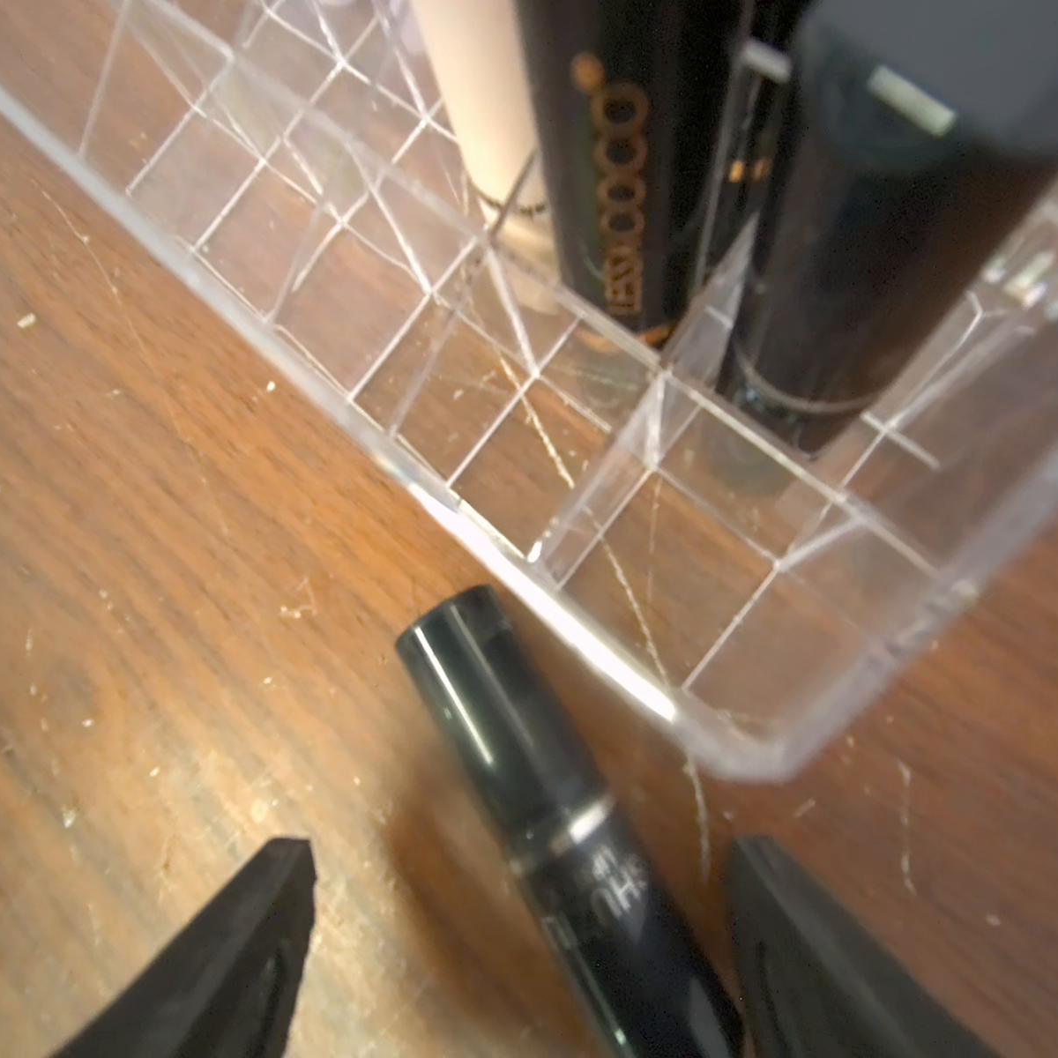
For the matte black cap located at (519, 747), the width is 18 mm.
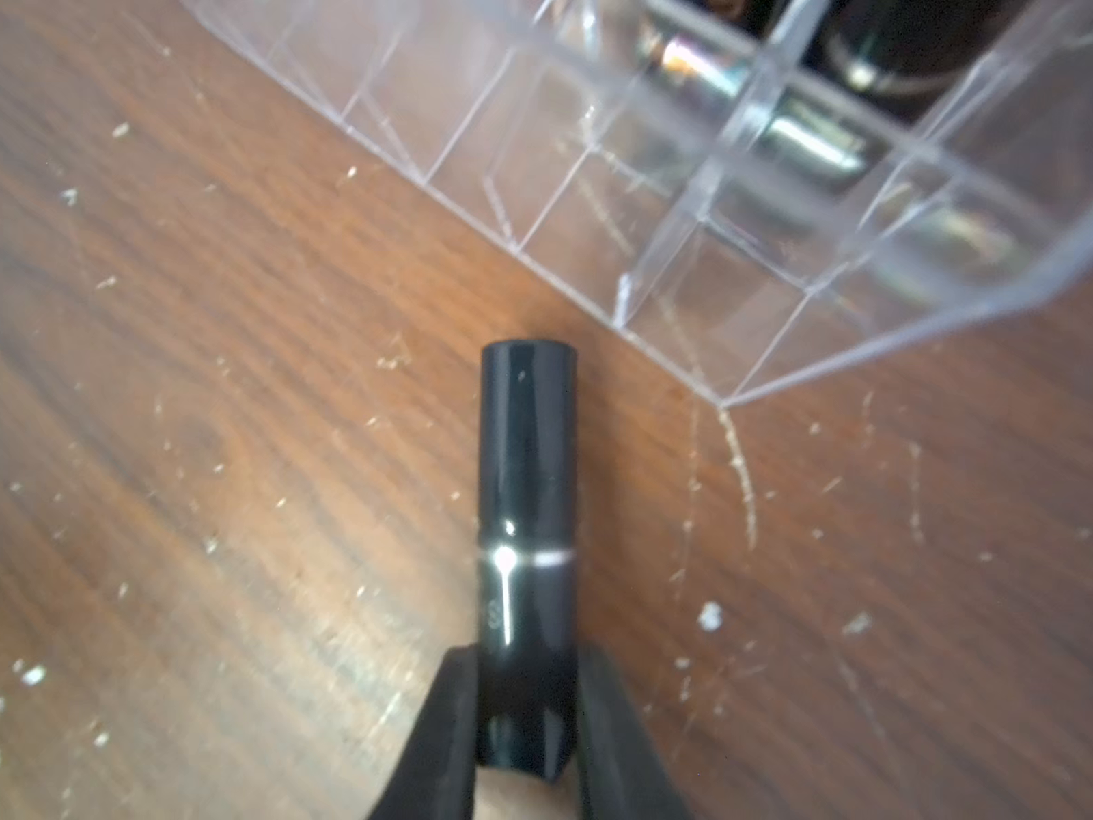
For the glossy black lipstick tube located at (527, 374), the width is 19 mm.
